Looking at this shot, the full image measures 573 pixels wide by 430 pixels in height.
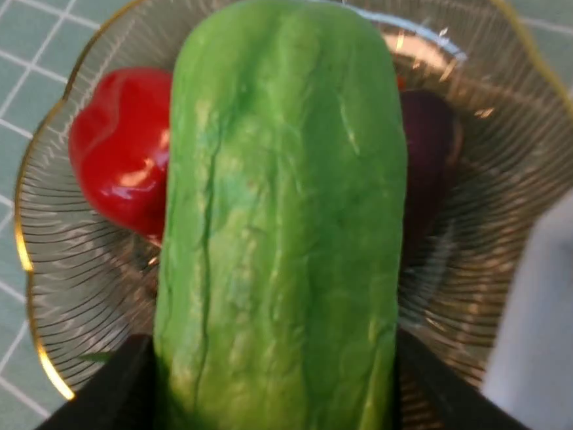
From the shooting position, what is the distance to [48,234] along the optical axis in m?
0.242

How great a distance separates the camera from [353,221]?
9.2 cm

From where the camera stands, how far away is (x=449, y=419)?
7.7cm

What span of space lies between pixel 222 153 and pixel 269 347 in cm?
3.0

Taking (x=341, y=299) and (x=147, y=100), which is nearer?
(x=341, y=299)

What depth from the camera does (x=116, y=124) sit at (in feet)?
0.728

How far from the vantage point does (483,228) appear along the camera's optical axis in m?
0.231

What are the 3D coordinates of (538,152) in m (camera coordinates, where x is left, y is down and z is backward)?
(-0.094, -0.023, -0.233)

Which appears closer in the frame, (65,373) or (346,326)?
(346,326)

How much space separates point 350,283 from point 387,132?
0.025m

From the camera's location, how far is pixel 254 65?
3.66 inches

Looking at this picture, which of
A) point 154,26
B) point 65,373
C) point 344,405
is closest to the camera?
point 344,405

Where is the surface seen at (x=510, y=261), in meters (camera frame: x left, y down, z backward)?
(-0.081, 0.017, -0.224)

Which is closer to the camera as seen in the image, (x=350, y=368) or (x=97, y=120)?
(x=350, y=368)

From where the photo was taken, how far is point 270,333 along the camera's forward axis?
0.087 meters

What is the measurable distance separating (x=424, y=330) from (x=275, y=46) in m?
0.158

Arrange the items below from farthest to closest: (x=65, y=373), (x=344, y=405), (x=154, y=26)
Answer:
(x=154, y=26) > (x=65, y=373) > (x=344, y=405)

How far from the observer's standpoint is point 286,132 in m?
0.090

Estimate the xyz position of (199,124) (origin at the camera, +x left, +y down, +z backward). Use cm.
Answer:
(1.4, -1.4, -9.2)

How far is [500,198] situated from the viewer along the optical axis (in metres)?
0.232

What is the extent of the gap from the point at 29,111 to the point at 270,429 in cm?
30.4

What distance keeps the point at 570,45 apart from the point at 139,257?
0.214 m

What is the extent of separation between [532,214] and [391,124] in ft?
0.482
